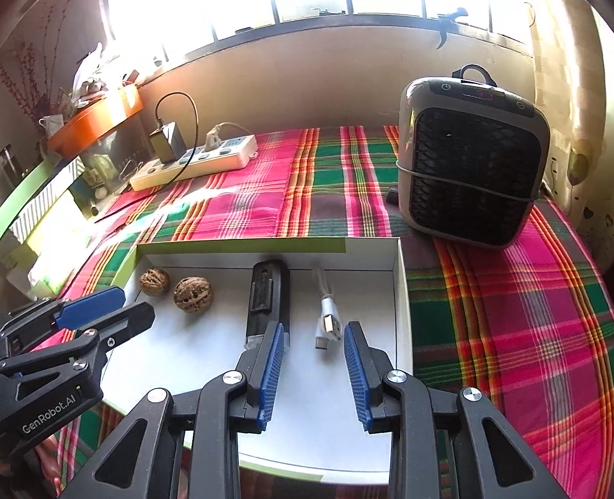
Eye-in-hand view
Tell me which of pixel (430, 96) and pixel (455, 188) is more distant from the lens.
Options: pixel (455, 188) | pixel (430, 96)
pixel (455, 188)

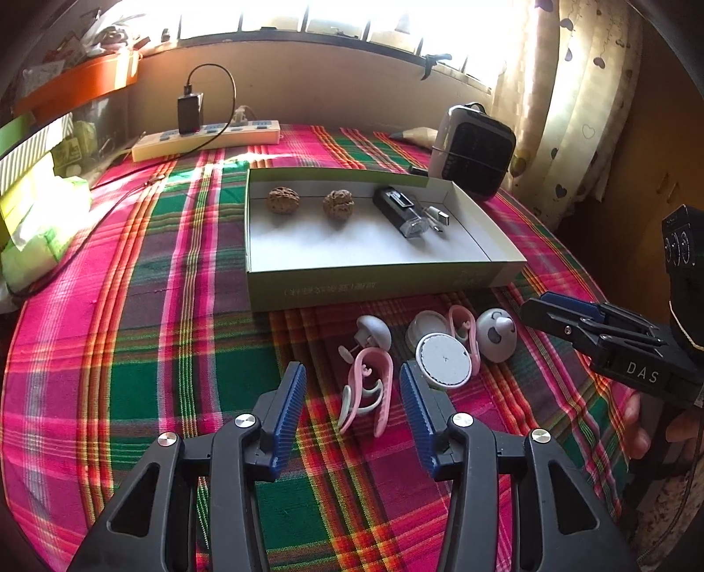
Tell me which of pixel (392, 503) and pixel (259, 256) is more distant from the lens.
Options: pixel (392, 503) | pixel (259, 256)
pixel (259, 256)

